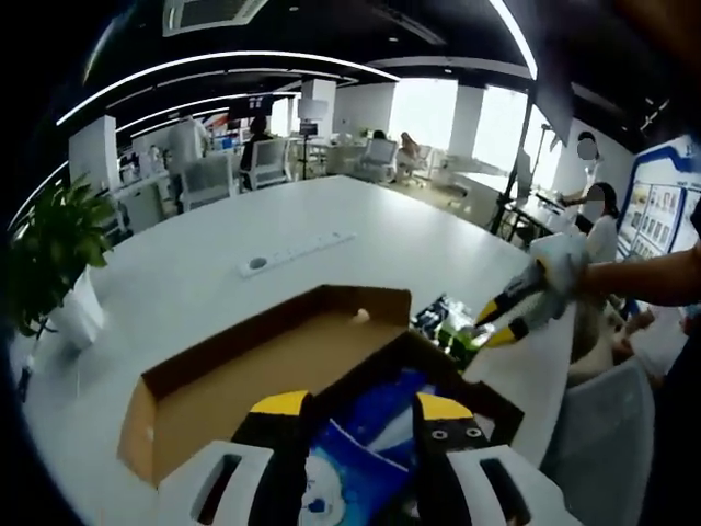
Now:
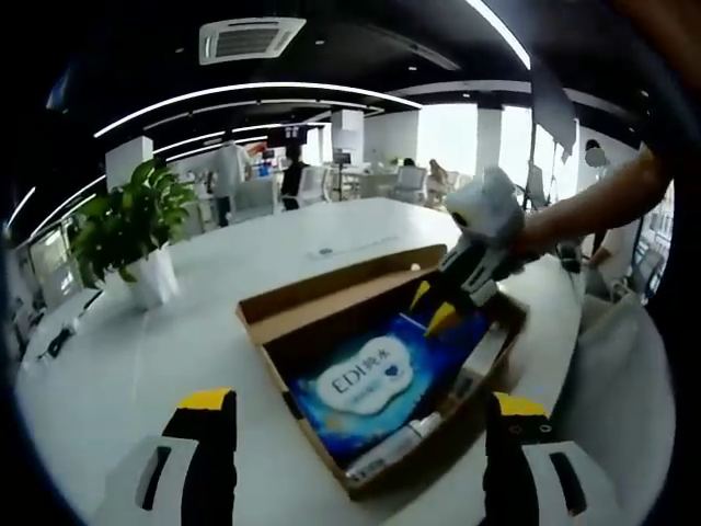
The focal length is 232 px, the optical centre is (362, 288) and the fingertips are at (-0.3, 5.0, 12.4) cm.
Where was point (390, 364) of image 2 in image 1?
[314, 496]
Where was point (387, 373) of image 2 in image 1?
[312, 509]
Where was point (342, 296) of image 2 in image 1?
[266, 361]
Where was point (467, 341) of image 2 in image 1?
[417, 454]
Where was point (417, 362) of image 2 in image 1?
[351, 489]
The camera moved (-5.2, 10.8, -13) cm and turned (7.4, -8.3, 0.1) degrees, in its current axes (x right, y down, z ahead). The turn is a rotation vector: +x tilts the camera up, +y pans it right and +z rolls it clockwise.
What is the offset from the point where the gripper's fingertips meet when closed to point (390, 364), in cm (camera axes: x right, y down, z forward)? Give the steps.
Same point in image 1: (314, 496)
Lens distortion: too large to triangulate
Estimated depth ≈ 24.6 cm
Right of the camera ≈ 3.1 cm
Down from the camera ≈ 8.4 cm
From the fingertips = (right, down, depth) - fingertips = (3.1, 8.4, 24.6) - (-0.3, 5.0, 12.4) = (3.4, 3.4, 12.2) cm
Between the fingers? no
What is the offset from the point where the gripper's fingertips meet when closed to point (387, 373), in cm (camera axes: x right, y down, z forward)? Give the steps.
Same point in image 1: (312, 509)
Lens distortion: too large to triangulate
Estimated depth ≈ 23.6 cm
Right of the camera ≈ 2.7 cm
Down from the camera ≈ 9.2 cm
From the fingertips = (right, down, depth) - fingertips = (2.7, 9.2, 23.6) - (-0.3, 5.0, 12.4) = (3.0, 4.2, 11.2) cm
Between the fingers? no
